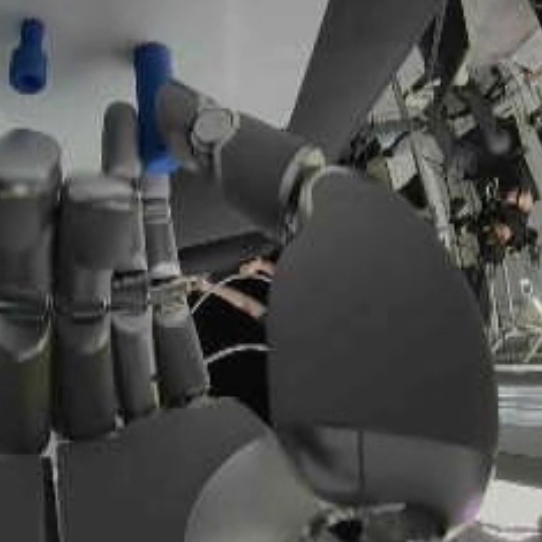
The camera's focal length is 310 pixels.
**Camera-wise, the upright blue peg at (151, 88) or point (257, 104), which is closer?
A. the upright blue peg at (151, 88)
B. point (257, 104)**
A.

**Where along the depth axis is point (141, 49), counting from the camera?
A. 4.3 inches
B. 1.4 inches
C. 2.4 inches
D. 7.5 inches**
A.

**If I'm looking through this camera, how far away is point (282, 91)?
A. 7.5 inches
B. 4.7 inches**
A.

**Based on this photo, what's the distance between point (257, 104) and point (141, 49)?
A. 4.0 inches
B. 14.2 inches
C. 7.5 inches**
A.

**Compare the depth of point (257, 26) and point (365, 95). Which is farther?
A. point (257, 26)
B. point (365, 95)**
B.

